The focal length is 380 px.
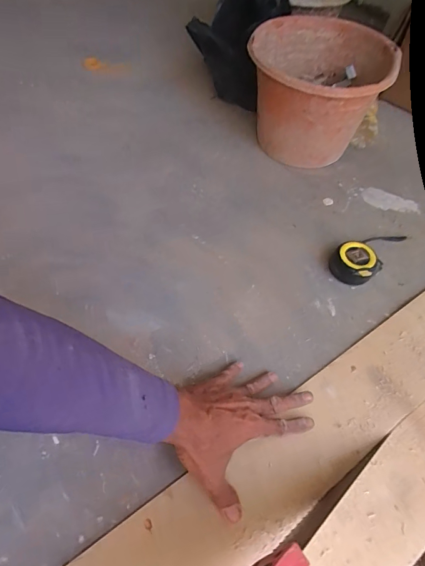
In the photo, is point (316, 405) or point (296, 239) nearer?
point (316, 405)

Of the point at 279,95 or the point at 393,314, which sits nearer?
the point at 393,314

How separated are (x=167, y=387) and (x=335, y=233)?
44.3 centimetres

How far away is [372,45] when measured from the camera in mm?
764

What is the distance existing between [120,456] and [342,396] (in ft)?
0.959

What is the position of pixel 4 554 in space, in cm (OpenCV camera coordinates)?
(-21.9, 28.5, 40.2)

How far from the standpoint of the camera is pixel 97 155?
767 mm

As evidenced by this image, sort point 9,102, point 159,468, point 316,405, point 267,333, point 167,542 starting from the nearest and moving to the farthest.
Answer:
point 167,542 → point 159,468 → point 316,405 → point 267,333 → point 9,102

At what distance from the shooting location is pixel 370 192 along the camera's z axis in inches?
30.13

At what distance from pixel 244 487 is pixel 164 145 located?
2.105 feet

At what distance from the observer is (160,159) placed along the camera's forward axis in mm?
759

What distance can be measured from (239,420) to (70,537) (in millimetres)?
219

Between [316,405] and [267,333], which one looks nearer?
[316,405]

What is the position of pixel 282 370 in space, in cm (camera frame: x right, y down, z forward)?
(9.8, 12.2, 53.4)

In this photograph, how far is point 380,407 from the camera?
50.2 cm

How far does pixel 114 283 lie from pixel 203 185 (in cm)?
27.2

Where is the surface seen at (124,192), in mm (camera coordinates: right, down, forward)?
(-165, -170, 716)

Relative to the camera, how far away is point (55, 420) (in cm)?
27.7

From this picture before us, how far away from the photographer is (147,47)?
1.270 meters

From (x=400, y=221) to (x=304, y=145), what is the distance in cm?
23.2

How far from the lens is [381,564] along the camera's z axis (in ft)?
1.332

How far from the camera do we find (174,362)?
1.748 feet

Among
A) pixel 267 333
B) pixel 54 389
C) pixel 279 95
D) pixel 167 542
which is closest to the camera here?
pixel 54 389
